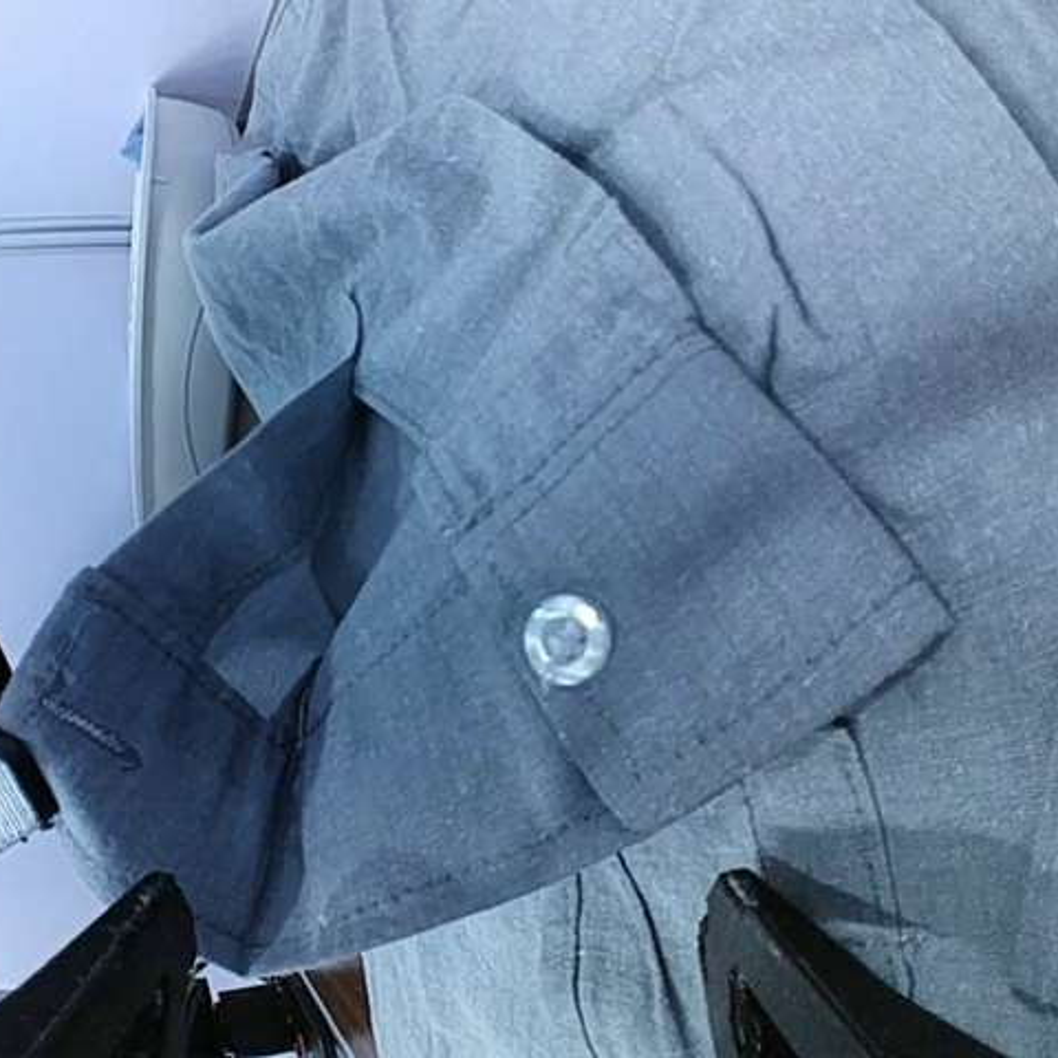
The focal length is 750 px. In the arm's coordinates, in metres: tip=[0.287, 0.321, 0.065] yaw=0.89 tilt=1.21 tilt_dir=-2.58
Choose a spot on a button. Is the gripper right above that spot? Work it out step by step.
Button: at (569, 633)
Where the gripper would land: (503, 910)
Error right in the picture ≈ -0.003 m
Error up in the picture ≈ 0.039 m
Picture right, in the arm's axes = (cos(yaw), sin(yaw)) = (cos(0.89), sin(0.89)) = (0.629, 0.777)
Picture up, in the arm's axes = (-sin(yaw), cos(yaw)) = (-0.777, 0.629)
Move = error right × picture right + error up × picture up = -0.003 × (0.629, 0.777) + 0.039 × (-0.777, 0.629) = (-0.032, 0.022) m
Target = tip + move = (0.287, 0.321) + (-0.032, 0.022) = (0.255, 0.343) m
Length of the move = √((-0.032)² + 0.022²) = 0.039 m
Lined up (within 0.02 m)? 0.039 ≥ 0.02, so no
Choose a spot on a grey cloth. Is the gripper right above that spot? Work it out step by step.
Grey cloth: at (702, 318)
Where the gripper would land: (503, 910)
Error right in the picture ≈ 0.000 m
Error up in the picture ≈ 0.081 m
Picture right, in the arm's axes = (cos(yaw), sin(yaw)) = (cos(0.89), sin(0.89)) = (0.629, 0.777)
Picture up, in the arm's axes = (-sin(yaw), cos(yaw)) = (-0.777, 0.629)
Move = error right × picture right + error up × picture up = 0.000 × (0.629, 0.777) + 0.081 × (-0.777, 0.629) = (-0.063, 0.051) m
Target = tip + move = (0.287, 0.321) + (-0.063, 0.051) = (0.224, 0.372) m
Length of the move = √((-0.063)² + 0.051²) = 0.081 m
Lined up (within 0.02 m)? 0.081 ≥ 0.02, so no
